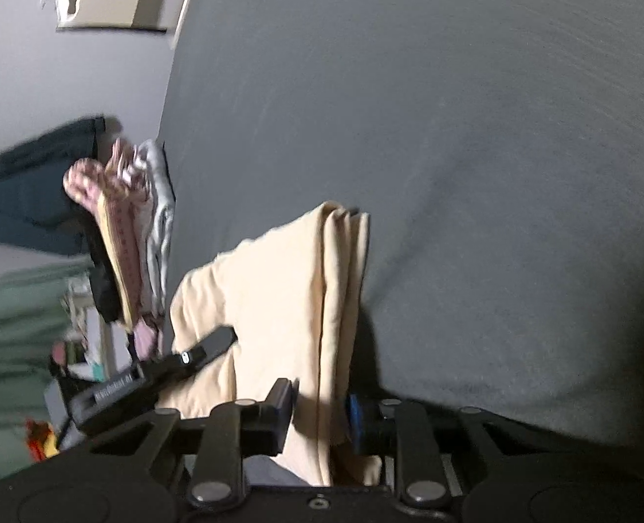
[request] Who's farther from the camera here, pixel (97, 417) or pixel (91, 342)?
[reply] pixel (91, 342)
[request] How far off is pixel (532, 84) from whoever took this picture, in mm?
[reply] around 68 mm
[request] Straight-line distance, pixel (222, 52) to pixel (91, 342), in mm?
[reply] around 1303 mm
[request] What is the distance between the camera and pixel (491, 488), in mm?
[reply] around 49 mm
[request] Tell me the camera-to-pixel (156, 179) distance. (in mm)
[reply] around 444 mm
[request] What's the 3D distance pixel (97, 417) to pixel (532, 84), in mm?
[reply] around 280 mm
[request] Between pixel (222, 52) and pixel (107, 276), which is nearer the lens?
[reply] pixel (222, 52)
